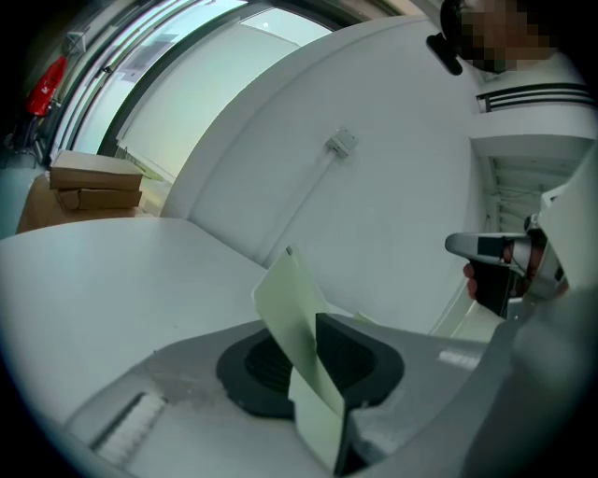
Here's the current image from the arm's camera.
Give me the direct distance from the point at (277, 116) to the white wall at (374, 122). In centimetres, please. Answer in JSON.
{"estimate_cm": 38.2}

need distance the point at (398, 199) to the point at (306, 225)
In centimetres, please. Answer in JSON.
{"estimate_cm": 43.3}

